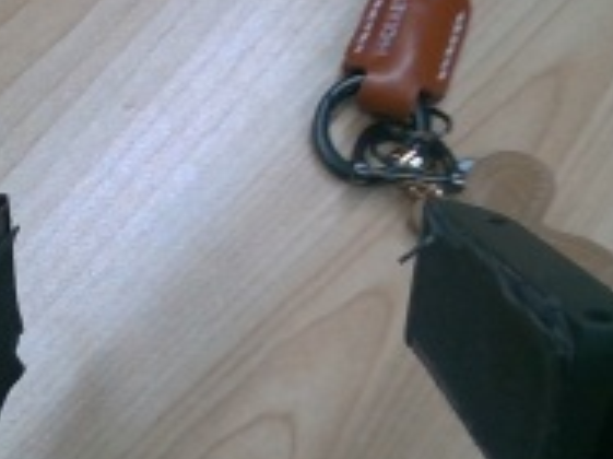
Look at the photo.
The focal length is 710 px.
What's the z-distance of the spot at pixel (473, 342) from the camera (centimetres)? Relative to the camera, the spot at pixel (473, 342) sits at a depth of 9.9 centimetres.
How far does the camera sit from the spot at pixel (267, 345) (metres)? In camera coordinates, the spot at pixel (267, 345) has a depth of 0.161 metres.
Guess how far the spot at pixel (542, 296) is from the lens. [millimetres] The z-distance from the camera to the spot at pixel (542, 296) is 85 millimetres.
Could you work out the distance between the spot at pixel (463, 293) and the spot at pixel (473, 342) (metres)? The spot at pixel (463, 293) and the spot at pixel (473, 342) are 0.007 metres apart.
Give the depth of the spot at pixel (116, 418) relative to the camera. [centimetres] The distance between the lens and the spot at pixel (116, 418) is 14.8 centimetres.
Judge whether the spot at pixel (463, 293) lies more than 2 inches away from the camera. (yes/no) Yes.
